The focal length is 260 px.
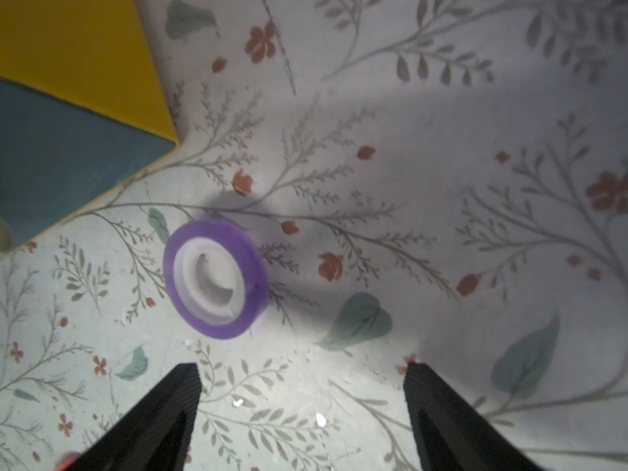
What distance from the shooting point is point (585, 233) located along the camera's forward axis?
0.09 m

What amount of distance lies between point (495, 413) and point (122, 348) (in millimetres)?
188

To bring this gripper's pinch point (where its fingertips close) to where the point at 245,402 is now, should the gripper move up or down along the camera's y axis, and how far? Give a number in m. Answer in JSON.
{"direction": "down", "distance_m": 0.029}

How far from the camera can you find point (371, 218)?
111 millimetres

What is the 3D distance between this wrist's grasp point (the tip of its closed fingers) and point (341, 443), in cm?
4.7

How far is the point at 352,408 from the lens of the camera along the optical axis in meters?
0.12

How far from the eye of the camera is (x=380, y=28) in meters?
0.11

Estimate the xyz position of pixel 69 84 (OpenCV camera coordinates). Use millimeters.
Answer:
(-78, -45, 79)

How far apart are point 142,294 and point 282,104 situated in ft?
0.41

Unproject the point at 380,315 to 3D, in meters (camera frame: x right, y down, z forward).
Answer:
(0.028, 0.031, 0.112)

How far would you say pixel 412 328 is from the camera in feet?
0.36

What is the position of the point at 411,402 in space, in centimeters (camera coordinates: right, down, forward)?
(3.6, 5.8, 10.1)

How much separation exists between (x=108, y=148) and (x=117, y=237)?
62mm

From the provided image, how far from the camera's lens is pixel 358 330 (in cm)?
11.5

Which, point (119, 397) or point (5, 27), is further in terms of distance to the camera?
point (119, 397)

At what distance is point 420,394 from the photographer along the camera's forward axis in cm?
9.3

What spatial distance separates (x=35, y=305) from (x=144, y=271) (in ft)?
0.34

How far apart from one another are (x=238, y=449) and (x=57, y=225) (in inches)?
6.70

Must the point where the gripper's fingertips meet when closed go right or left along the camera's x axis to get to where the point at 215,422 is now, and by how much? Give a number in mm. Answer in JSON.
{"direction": "left", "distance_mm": 48}

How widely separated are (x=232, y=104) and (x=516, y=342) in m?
0.15

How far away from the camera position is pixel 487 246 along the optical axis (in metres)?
0.10

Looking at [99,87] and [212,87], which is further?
[212,87]

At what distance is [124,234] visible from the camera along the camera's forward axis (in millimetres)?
147

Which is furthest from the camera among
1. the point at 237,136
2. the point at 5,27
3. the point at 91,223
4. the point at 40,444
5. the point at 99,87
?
the point at 40,444

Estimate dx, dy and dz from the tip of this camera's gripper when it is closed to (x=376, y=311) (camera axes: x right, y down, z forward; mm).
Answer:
(30, -20, 16)

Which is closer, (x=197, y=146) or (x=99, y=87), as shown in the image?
(x=99, y=87)

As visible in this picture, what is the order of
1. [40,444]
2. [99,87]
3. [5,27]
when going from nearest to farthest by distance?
1. [5,27]
2. [99,87]
3. [40,444]
